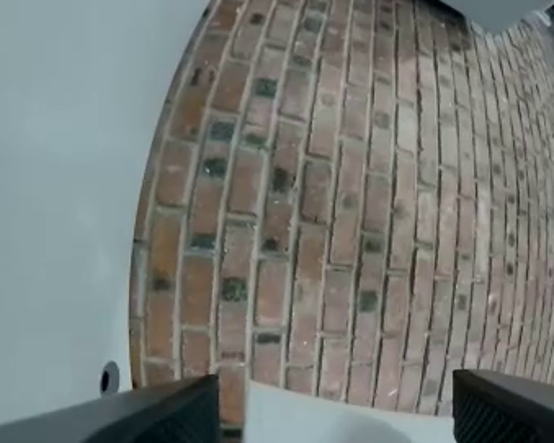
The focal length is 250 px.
<question>Hey, which is nearer the camera, point (474, 386) or point (492, 128)?</question>
<answer>point (474, 386)</answer>
<question>Distance of point (340, 280) from the lens in inches? Digits only.</question>
<answer>15.8</answer>
<question>Please report the distance between the lens and point (165, 376). Give it in inches. Digits only.</question>
<answer>14.1</answer>
